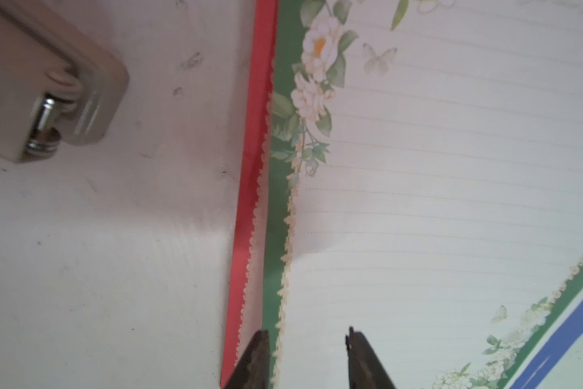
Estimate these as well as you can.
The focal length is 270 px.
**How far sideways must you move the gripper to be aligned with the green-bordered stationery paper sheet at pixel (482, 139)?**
Compared with the fingertips, the green-bordered stationery paper sheet at pixel (482, 139) sits off to the side by 71 mm to the right.

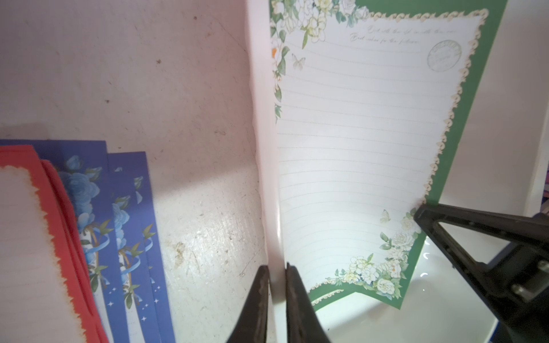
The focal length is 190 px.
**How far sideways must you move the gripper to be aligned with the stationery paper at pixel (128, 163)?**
Compared with the fingertips, the stationery paper at pixel (128, 163) sits off to the side by 93 mm to the left.

